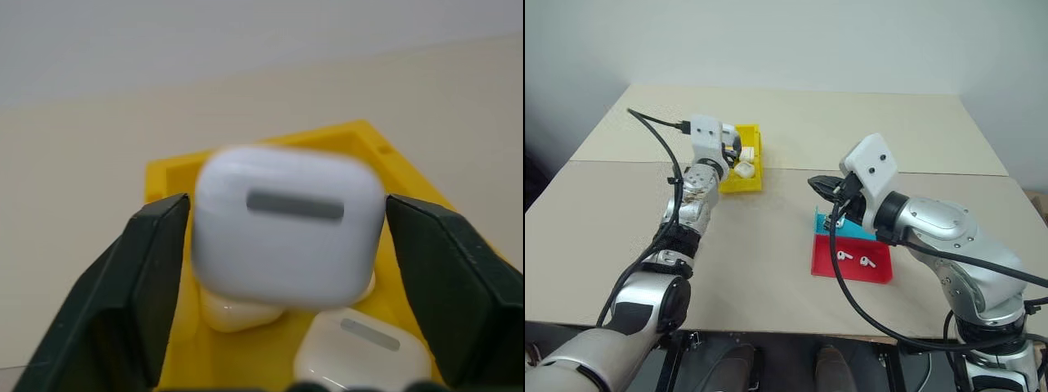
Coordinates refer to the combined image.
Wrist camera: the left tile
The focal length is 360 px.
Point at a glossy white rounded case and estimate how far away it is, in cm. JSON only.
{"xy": [288, 227], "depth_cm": 8.9}
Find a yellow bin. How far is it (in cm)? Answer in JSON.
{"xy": [174, 175], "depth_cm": 17.5}
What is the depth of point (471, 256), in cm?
6.5
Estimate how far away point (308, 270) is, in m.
0.09
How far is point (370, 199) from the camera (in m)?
0.09
